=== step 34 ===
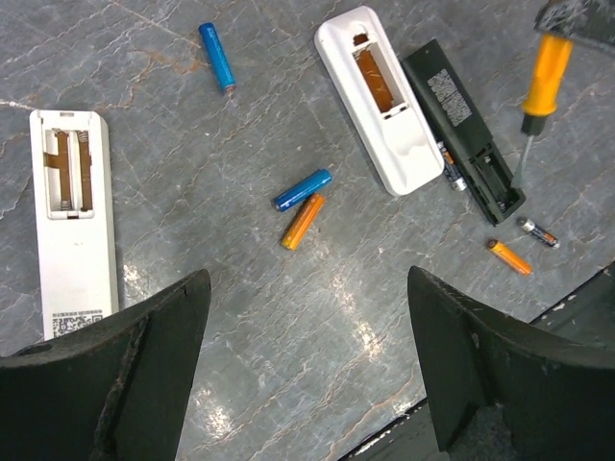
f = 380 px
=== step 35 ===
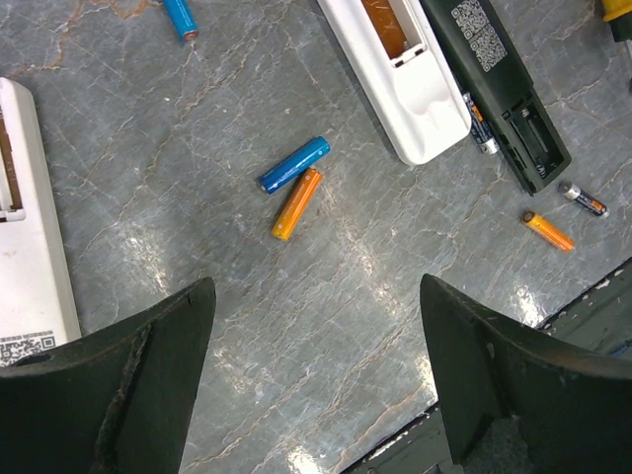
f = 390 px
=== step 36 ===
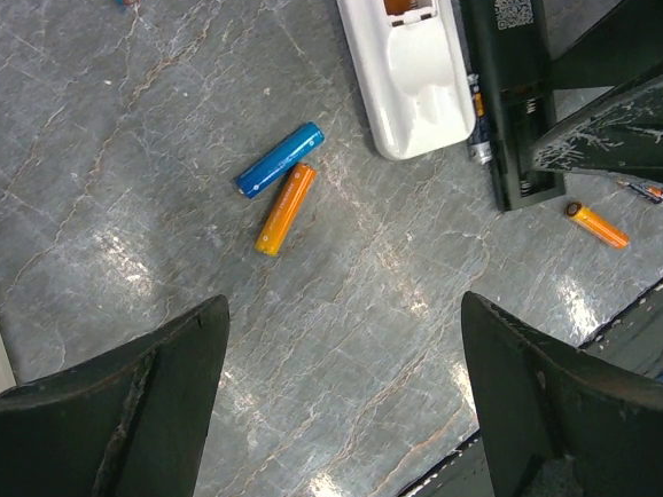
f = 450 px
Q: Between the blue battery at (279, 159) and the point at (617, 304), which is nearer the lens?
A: It looks like the blue battery at (279, 159) is nearer.
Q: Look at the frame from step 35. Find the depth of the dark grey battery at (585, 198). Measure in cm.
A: It's about 26.8 centimetres away.
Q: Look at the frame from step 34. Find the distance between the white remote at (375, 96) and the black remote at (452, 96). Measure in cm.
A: Roughly 6.4 centimetres.
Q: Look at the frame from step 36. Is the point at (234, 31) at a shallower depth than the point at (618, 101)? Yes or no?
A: no
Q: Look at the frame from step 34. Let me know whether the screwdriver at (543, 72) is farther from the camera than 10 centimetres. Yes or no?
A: yes
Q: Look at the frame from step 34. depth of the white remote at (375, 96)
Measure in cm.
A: That's 26.3 centimetres.
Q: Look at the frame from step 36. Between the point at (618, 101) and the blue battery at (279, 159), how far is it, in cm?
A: 13.2 centimetres
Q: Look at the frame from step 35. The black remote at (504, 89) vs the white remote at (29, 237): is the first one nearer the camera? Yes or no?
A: no
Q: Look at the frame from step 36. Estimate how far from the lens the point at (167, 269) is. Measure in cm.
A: Estimated at 19.8 centimetres.
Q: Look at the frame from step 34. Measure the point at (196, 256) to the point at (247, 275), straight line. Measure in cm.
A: 3.6 centimetres
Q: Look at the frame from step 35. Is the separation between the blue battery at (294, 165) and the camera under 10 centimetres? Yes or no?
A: no
